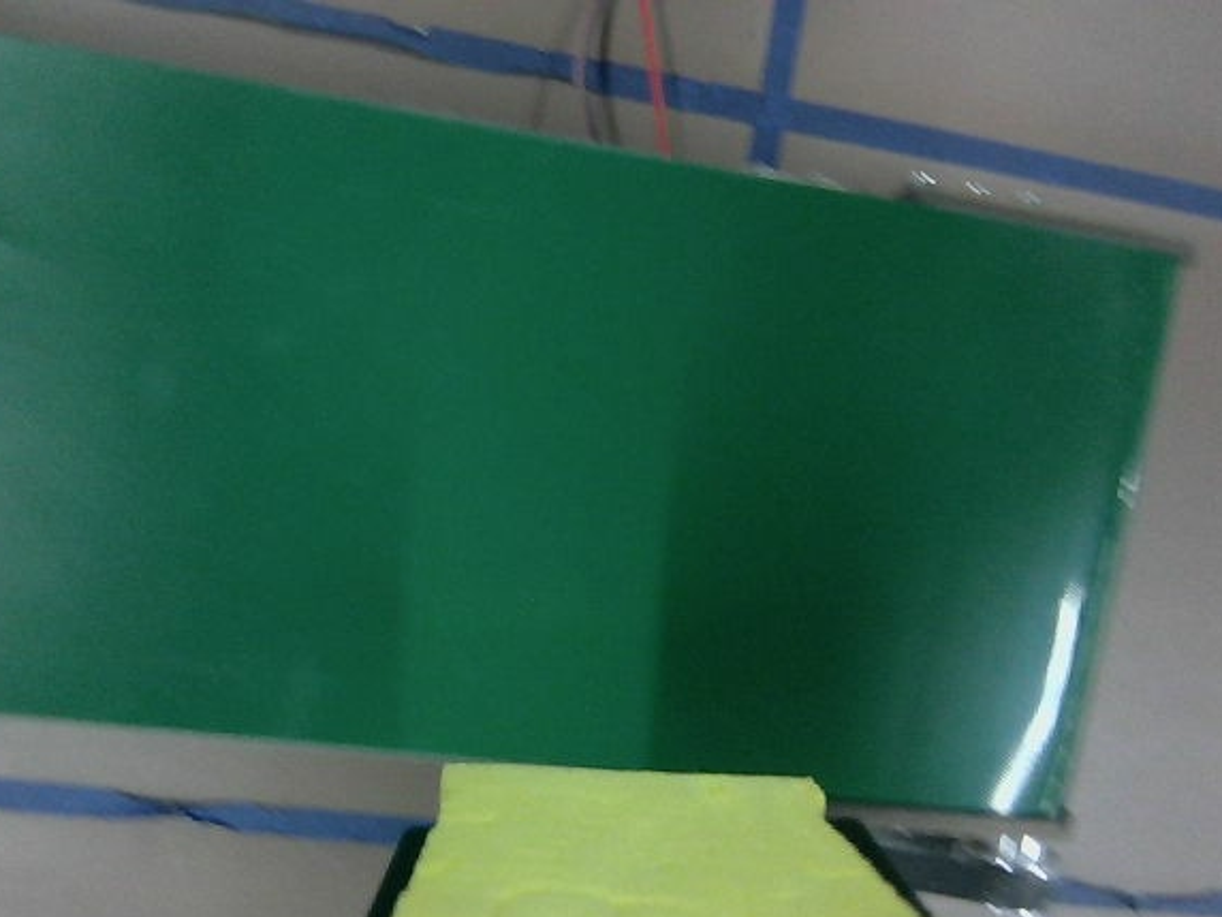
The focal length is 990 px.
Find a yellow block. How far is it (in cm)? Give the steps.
Position in the image: (577, 896)
Edges: (404, 894), (896, 894)
Apparent size = 896 - 404 = 492 px
Actual size: about 6.2 cm
Depth = focal length * actual size / apparent size = 990 * 6.2 / 492 = 12.5 cm
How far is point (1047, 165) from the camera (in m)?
0.312
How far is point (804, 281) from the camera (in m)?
0.237
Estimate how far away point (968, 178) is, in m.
0.310
